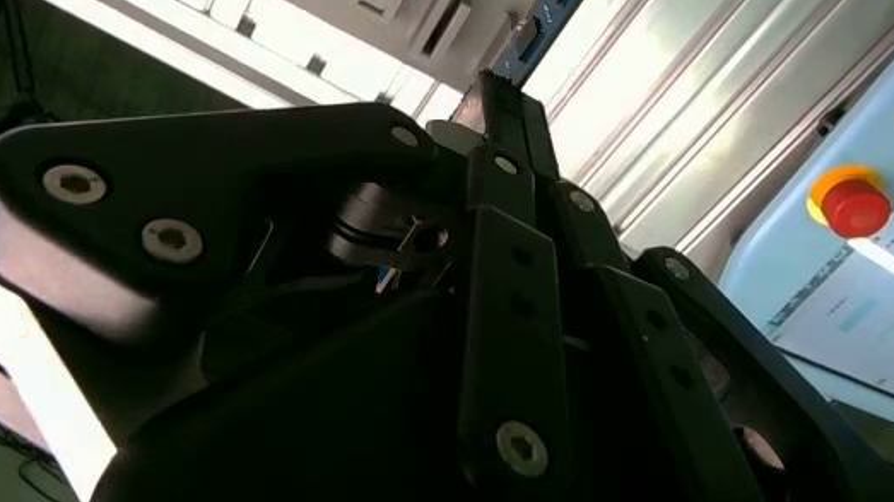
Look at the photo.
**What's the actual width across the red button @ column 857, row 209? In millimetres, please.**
Just about 30 millimetres.

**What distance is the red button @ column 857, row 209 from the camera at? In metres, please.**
Looks like 0.325 metres.

